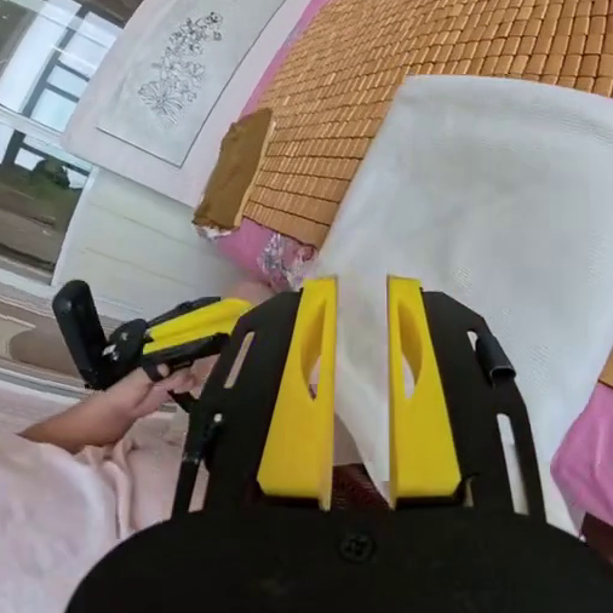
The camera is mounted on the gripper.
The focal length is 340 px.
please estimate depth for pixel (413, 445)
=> Around 2.6 inches.
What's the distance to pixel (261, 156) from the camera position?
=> Close to 30.0 inches.
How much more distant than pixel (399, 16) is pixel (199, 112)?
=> Close to 20.5 inches.
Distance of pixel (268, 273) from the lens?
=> About 23.9 inches.
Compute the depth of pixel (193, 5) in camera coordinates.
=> Somewhere near 33.8 inches.
